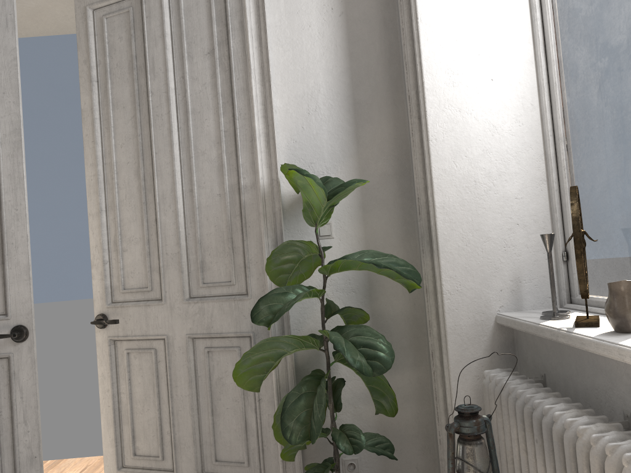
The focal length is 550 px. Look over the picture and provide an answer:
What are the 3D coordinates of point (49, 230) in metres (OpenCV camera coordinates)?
(-19.81, -0.79, 40.71)

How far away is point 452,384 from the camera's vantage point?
214cm

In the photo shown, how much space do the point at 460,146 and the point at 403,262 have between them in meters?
0.52

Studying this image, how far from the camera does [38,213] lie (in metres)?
40.4

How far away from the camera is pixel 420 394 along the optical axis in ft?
8.18

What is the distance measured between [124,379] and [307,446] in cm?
105

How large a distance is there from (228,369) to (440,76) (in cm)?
162

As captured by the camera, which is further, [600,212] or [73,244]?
[73,244]

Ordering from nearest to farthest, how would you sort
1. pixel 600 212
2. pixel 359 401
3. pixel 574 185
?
pixel 600 212
pixel 574 185
pixel 359 401

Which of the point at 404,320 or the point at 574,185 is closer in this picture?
the point at 574,185

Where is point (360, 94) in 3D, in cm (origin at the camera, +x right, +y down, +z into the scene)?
(21, -69, 255)

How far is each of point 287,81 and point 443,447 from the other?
174cm

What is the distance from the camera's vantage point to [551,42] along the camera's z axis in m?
2.12

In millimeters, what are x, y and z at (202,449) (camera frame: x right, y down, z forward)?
(-550, 1016, 2658)

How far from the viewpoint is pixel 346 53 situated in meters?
2.56

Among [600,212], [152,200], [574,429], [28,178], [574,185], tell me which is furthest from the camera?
[28,178]

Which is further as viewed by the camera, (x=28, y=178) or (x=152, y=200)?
(x=28, y=178)

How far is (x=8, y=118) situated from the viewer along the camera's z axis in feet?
8.35

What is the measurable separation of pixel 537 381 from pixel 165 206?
1.86 meters

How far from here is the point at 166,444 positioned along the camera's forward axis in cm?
274

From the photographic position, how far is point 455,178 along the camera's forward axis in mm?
2173

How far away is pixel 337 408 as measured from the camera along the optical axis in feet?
7.03

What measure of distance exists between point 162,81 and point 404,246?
1460 millimetres
